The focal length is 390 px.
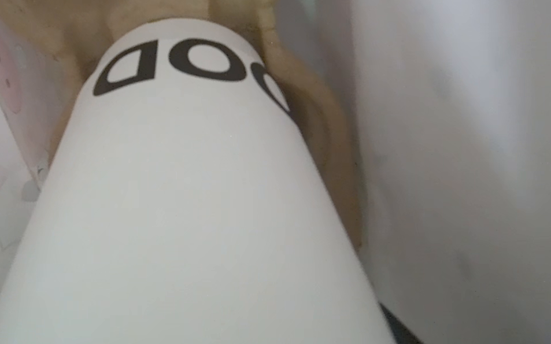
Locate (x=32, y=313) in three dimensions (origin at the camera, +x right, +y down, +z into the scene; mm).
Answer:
(-36, 20, 55)

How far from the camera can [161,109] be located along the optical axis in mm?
77

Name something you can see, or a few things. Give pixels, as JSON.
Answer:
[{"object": "takeout coffee", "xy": [187, 244]}]

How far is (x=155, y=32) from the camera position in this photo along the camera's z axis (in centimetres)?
9.7

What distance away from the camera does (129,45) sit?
0.094 m

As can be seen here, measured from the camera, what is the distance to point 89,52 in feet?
0.349

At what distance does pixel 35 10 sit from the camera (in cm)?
9.2

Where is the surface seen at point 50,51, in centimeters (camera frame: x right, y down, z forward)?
(-6.5, -3.2, 9.9)

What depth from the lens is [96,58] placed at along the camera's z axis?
0.108m

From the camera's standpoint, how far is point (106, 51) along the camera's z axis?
0.357 feet

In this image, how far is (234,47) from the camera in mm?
99
